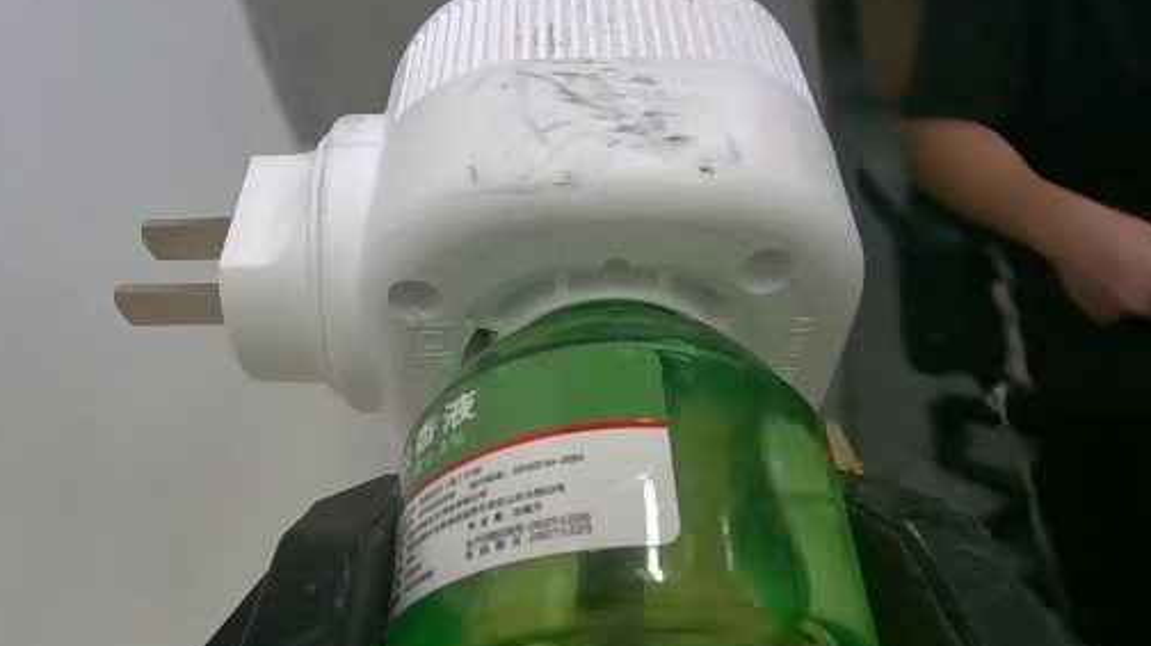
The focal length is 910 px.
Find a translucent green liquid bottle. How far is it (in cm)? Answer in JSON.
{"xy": [629, 590], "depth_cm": 6.3}
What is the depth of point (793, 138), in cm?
9.0
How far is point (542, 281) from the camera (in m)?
0.089
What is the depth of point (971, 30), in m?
0.890
